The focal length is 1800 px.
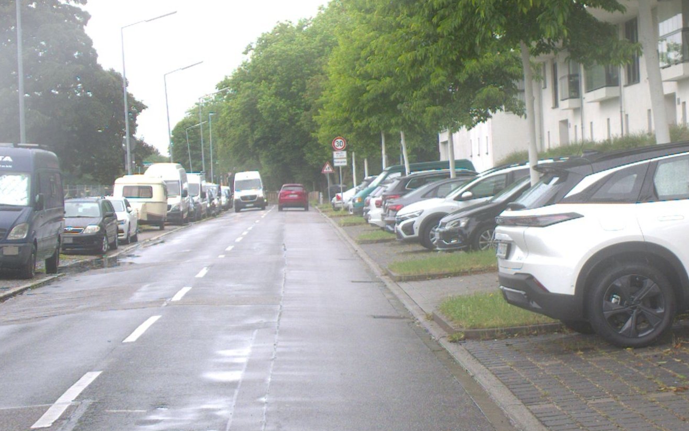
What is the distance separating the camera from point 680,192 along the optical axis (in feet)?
49.1

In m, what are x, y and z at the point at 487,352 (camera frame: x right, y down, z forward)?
(1.27, 1.20, 15.95)

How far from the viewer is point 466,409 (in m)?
12.1

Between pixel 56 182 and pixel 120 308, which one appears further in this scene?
pixel 56 182

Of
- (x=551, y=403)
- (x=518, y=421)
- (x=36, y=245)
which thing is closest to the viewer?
(x=518, y=421)

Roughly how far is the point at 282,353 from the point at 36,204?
19.8m

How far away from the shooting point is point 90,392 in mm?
13201

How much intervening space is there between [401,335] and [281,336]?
133 centimetres

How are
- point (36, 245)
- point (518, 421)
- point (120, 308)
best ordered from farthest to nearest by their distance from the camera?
point (36, 245) > point (120, 308) > point (518, 421)

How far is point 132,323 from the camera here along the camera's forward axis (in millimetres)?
19907

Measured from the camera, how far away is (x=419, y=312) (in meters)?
22.2

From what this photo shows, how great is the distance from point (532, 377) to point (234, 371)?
2.37 meters

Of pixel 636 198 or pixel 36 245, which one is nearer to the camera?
pixel 636 198

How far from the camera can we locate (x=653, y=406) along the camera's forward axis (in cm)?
1159

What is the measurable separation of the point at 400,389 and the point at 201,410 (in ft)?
5.78

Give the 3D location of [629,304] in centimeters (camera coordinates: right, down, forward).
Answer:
(236, 73, 1491)

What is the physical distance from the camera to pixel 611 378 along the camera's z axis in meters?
13.4

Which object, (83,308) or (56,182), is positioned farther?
(56,182)

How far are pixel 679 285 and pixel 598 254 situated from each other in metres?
0.77

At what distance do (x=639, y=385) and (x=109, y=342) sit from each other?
22.6 ft

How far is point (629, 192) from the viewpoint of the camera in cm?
1507

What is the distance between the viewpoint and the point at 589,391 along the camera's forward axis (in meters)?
12.6

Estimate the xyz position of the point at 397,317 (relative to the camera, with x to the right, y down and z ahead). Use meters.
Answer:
(0.61, 1.17, 20.88)
